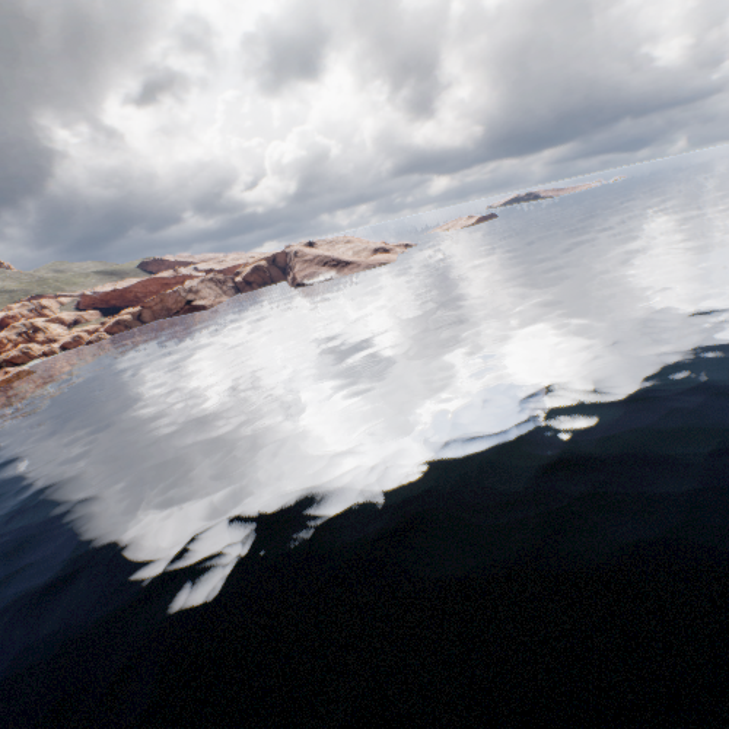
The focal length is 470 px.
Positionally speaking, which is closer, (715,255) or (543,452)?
(543,452)

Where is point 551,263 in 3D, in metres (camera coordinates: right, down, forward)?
(31.76, -17.43, 82.33)

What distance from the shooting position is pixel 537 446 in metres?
29.3

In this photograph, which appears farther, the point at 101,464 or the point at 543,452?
the point at 101,464

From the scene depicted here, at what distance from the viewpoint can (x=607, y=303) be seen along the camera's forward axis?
5369 centimetres

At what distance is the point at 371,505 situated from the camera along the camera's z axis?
2696 centimetres

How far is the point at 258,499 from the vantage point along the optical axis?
29.8m

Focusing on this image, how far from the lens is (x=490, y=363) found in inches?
1730

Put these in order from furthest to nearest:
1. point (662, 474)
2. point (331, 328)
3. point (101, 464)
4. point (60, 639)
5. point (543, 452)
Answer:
point (331, 328) → point (101, 464) → point (543, 452) → point (662, 474) → point (60, 639)

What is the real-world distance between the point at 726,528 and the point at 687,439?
7468 mm

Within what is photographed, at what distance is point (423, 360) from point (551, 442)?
20.6m

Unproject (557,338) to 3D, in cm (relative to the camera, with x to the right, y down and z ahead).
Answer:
(1844, -250, 4648)

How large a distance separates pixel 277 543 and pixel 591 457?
1808 cm

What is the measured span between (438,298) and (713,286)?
114ft

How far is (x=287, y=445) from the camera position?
3645 cm

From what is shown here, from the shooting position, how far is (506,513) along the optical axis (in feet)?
79.1

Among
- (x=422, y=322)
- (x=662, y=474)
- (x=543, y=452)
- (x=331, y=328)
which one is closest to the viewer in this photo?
(x=662, y=474)

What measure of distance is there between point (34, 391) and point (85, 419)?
31155 mm

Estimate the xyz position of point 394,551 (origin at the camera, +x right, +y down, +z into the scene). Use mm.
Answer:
(1375, 9118, 23040)

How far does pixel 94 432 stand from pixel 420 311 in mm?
45667

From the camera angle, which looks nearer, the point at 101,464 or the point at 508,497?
the point at 508,497

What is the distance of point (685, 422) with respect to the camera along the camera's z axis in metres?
28.8

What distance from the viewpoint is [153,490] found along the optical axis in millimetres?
33730
